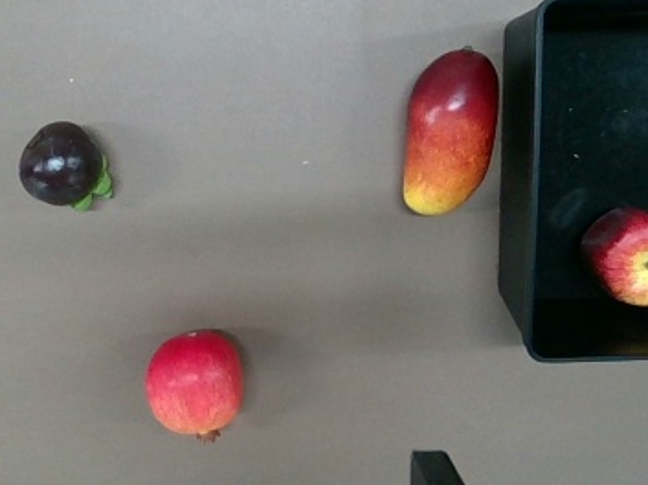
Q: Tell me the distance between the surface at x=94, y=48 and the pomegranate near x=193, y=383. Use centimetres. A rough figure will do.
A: 26 cm
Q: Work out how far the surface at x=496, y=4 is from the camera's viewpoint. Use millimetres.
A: 532 mm
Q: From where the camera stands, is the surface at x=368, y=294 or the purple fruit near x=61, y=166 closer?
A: the purple fruit near x=61, y=166
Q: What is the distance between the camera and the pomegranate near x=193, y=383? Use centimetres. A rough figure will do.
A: 53 cm
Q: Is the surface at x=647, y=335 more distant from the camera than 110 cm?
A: no
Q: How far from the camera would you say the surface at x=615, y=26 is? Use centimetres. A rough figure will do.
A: 54 cm
